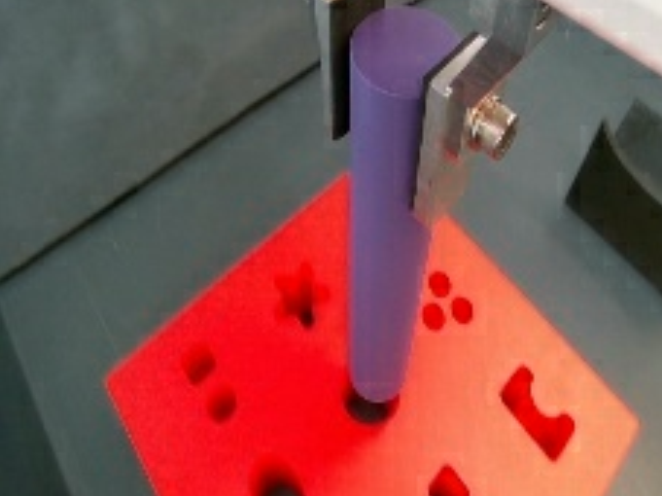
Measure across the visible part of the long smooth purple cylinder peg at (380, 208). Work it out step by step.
Physical size ≈ 15.3 cm
Edges: (354, 386), (409, 11)
Apparent size = √((409 - 354)² + (386 - 11)²) = 379 px
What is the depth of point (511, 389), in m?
0.296
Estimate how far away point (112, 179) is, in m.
0.379
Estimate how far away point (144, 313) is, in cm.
34.2
